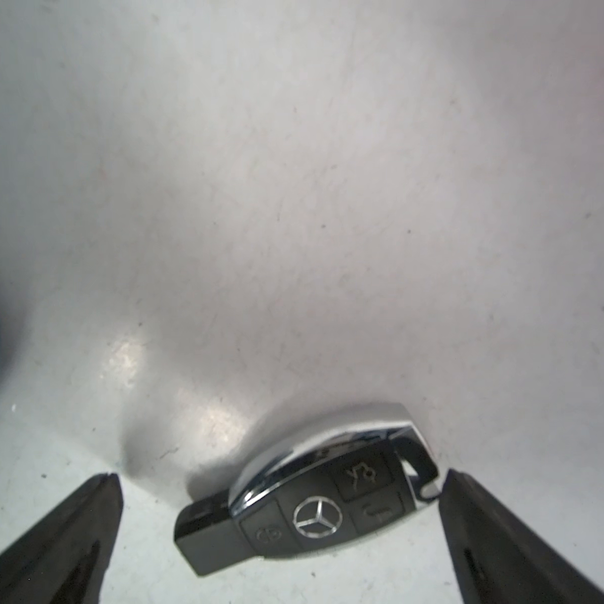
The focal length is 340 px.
how big is the black car key at <350, 474> lengthwise
I need it in inches. 2.9 in
